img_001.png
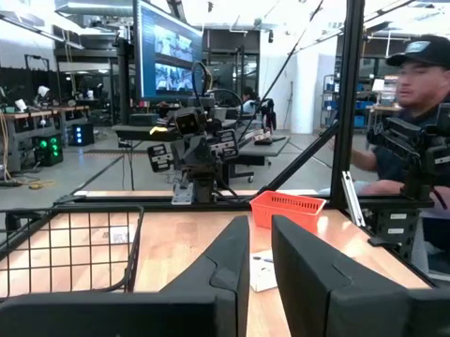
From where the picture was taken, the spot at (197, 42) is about 173 cm away.
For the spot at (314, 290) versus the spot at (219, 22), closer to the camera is the spot at (314, 290).
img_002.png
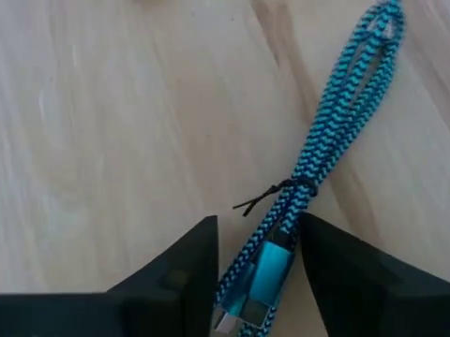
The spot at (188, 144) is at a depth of 12 cm.
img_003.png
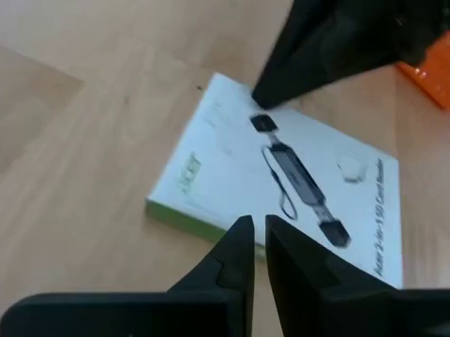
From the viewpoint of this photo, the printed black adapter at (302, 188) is 15 cm away.
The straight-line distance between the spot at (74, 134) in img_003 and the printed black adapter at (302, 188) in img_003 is 11 cm.
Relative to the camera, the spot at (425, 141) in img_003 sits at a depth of 21 cm.
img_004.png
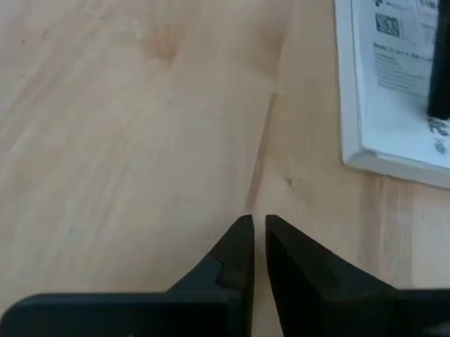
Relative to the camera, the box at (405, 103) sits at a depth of 13 cm.
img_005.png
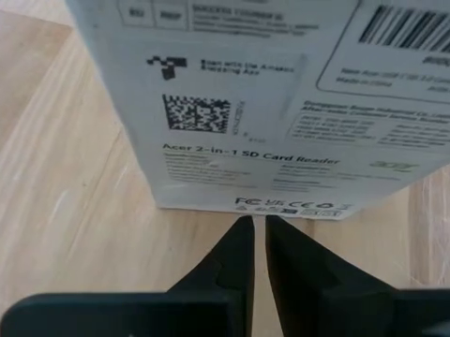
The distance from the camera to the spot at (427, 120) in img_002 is 10 cm.
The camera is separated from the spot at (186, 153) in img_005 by 8 cm.
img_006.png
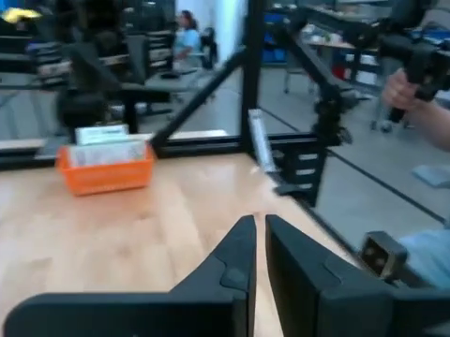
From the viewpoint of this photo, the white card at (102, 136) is 56 cm away.
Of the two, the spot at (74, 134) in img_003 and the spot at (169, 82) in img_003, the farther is the spot at (169, 82) in img_003.
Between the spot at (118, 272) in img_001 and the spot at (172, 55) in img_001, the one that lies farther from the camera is the spot at (172, 55) in img_001.
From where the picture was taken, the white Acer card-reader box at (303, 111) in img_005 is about 6 cm away.
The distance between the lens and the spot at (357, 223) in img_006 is 193 cm.
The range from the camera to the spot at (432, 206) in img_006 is 221 cm.
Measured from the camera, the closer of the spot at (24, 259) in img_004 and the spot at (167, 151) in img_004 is the spot at (24, 259) in img_004.
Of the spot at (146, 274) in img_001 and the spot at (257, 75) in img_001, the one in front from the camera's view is the spot at (146, 274) in img_001.
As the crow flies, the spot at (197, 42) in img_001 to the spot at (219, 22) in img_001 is 329 cm.
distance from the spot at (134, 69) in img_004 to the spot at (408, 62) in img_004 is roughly 12 cm
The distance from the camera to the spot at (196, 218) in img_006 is 47 cm.
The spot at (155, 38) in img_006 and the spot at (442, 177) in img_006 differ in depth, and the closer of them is the spot at (155, 38) in img_006.
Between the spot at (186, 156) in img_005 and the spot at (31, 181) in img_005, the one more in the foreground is the spot at (186, 156) in img_005.
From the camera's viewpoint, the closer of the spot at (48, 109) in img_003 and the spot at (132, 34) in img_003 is the spot at (48, 109) in img_003.
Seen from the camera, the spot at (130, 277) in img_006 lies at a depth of 35 cm.
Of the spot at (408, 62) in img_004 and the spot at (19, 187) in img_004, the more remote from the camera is the spot at (408, 62) in img_004.
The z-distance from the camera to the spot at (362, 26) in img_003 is 13 cm.
